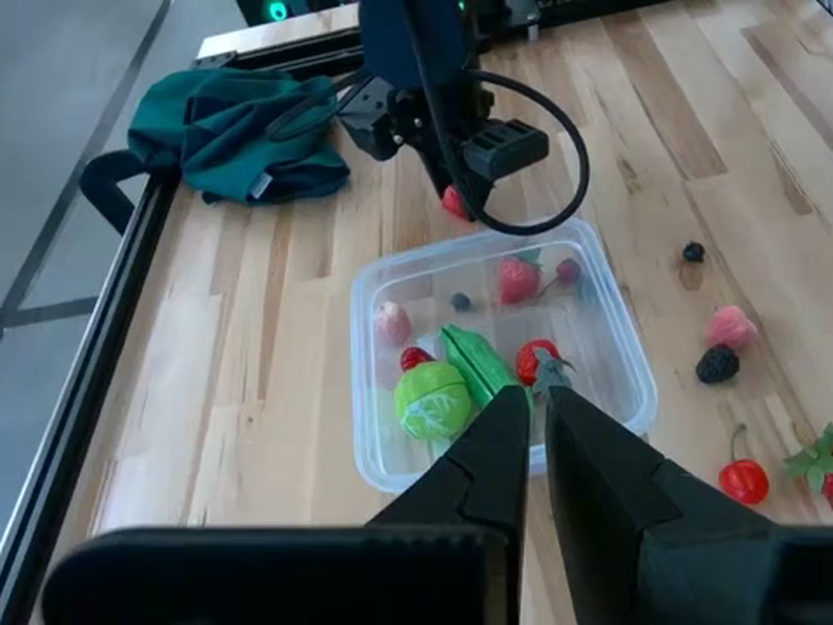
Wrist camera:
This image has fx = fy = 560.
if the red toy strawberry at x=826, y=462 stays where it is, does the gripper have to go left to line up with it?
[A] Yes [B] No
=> [B] No
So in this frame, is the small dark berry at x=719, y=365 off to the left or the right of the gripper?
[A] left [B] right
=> [B] right
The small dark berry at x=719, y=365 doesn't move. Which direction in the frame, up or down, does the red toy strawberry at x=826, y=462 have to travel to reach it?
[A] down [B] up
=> [B] up
